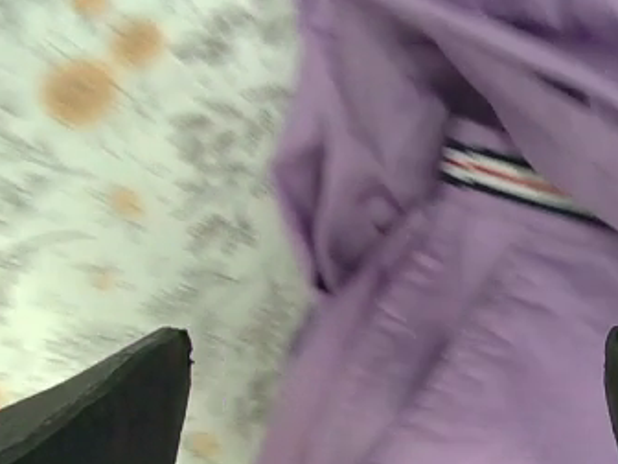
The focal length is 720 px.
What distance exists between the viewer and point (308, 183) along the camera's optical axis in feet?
1.19

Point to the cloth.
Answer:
[602, 323]

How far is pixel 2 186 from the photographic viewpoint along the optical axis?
38.6 cm

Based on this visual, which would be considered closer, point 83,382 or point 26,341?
point 83,382

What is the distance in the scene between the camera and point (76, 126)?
0.39 m

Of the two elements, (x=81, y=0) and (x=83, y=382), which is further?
(x=81, y=0)

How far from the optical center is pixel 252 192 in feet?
1.24

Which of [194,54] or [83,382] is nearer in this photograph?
[83,382]

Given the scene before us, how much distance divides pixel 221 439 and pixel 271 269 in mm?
86

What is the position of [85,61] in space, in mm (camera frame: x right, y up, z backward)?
(-115, 89, -398)

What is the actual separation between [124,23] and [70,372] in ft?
0.60

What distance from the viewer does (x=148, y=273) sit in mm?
372

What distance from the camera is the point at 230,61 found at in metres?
0.39

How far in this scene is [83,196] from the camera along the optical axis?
1.256ft

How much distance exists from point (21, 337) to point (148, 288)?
64 millimetres

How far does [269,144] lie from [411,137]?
0.09 meters

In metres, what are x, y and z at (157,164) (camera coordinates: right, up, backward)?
(-0.076, 0.034, -0.384)

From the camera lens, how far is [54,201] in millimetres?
383
